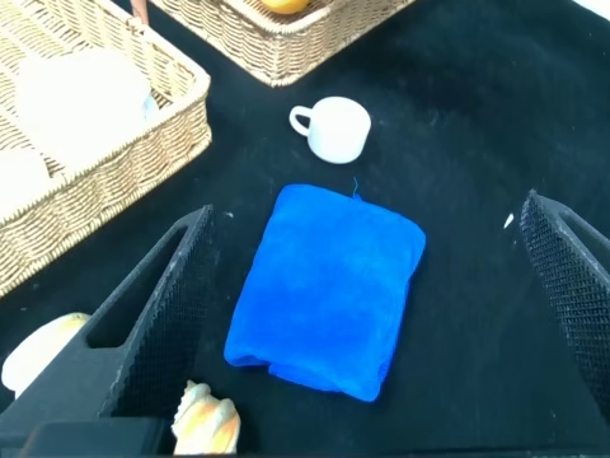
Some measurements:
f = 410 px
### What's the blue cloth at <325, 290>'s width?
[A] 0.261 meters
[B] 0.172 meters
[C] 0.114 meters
[C]

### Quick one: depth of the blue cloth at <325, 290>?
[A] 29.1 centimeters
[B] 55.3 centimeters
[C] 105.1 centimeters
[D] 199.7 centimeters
[A]

